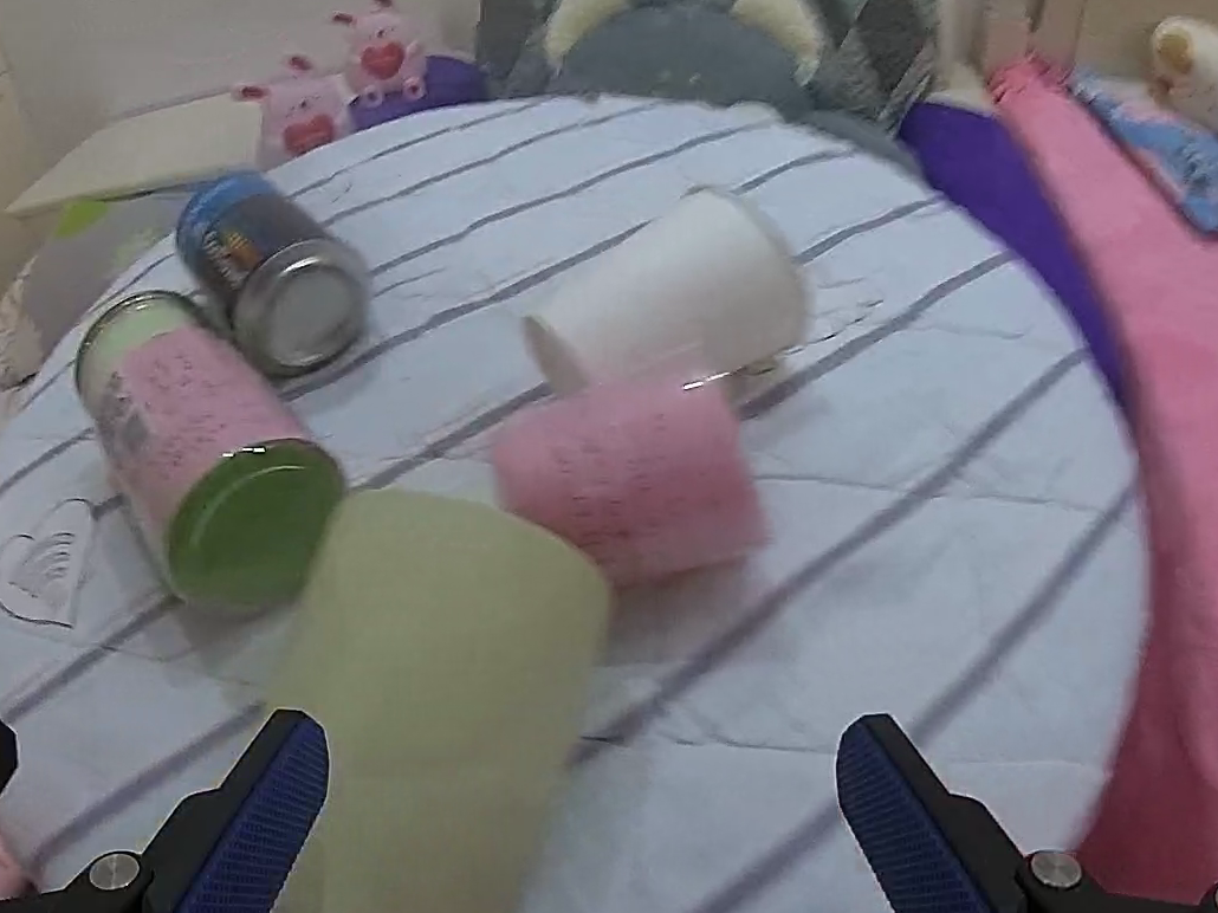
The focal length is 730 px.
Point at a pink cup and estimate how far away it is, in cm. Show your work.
Location: (626, 468)
Opposite edges: (600, 385), (650, 580)
Size in the image = √((650 - 600)² + (580 - 385)²) = 201 px
Actual size ≈ 5.7 cm
Depth = focal length · actual size / size in the image = 730 · 5.7 / 201 = 20.7 cm
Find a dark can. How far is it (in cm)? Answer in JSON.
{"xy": [284, 282], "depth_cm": 26.3}
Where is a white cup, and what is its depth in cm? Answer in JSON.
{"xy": [705, 286], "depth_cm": 23.5}
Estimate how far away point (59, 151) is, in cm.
143.5
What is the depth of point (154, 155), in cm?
112.3
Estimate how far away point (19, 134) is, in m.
1.321
